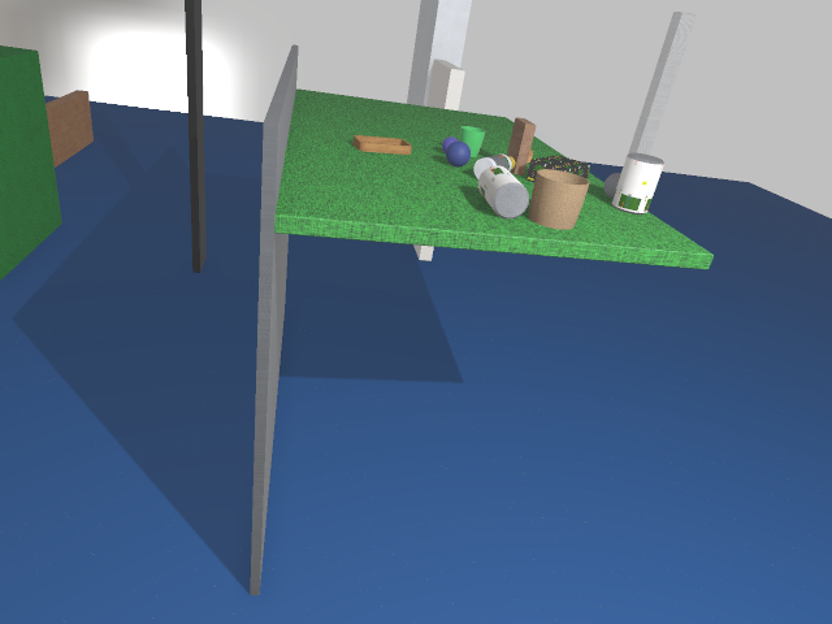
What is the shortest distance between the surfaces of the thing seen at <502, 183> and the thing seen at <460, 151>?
20 cm
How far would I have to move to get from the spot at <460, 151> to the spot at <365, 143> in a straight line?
22 cm
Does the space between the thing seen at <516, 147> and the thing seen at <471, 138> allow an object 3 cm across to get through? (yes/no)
Yes
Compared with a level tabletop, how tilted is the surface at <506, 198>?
90°
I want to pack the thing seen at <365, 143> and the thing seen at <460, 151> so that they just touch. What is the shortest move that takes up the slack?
9 cm
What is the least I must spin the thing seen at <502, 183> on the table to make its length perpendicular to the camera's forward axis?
82°
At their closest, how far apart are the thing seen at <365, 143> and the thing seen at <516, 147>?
23 cm
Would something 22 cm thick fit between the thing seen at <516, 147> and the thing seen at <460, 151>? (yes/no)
No
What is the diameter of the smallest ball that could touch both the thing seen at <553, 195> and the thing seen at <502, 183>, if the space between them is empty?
1 cm
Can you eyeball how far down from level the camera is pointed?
27°
